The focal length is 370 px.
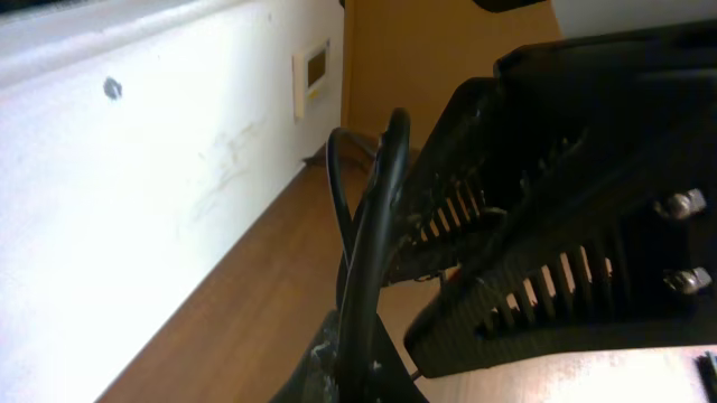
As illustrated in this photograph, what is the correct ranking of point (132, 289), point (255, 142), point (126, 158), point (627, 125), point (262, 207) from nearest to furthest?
1. point (627, 125)
2. point (126, 158)
3. point (132, 289)
4. point (255, 142)
5. point (262, 207)

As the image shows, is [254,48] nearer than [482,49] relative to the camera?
Yes

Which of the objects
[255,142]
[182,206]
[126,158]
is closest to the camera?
[126,158]

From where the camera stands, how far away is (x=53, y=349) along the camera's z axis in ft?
1.189

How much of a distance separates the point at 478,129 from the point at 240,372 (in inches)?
18.74

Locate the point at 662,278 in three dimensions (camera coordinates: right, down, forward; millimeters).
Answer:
(70, 18, 83)

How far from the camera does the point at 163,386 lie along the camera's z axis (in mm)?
455

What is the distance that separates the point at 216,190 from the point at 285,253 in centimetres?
16.3

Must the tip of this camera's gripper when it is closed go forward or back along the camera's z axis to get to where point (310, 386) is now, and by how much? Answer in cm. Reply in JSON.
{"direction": "back", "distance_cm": 3.6}

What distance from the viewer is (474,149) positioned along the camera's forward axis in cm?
12.4

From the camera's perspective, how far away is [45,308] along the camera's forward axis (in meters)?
0.342

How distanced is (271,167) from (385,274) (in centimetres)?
59.0

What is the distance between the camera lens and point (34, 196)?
30.2 cm

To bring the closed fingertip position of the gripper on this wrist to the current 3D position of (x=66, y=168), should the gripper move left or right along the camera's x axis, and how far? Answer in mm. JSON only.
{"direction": "left", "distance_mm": 259}

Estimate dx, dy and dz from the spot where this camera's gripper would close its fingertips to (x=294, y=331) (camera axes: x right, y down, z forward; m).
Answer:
(-0.093, 0.154, 0.430)

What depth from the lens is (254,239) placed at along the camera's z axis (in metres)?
0.653

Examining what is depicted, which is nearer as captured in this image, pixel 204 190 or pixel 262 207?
pixel 204 190

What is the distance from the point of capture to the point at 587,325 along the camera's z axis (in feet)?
0.284

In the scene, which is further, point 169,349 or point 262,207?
point 262,207

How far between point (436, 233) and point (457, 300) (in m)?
0.052

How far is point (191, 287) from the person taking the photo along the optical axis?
553mm

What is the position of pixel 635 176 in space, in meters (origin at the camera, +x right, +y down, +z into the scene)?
(0.053, -0.005, 0.069)

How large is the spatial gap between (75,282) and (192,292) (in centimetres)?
20.6

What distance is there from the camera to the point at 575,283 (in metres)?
0.088

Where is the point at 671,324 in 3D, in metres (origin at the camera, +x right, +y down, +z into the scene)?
(0.073, 0.028, 0.084)

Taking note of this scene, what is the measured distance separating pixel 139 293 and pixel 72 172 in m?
0.192

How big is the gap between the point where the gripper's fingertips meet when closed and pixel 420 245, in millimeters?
45
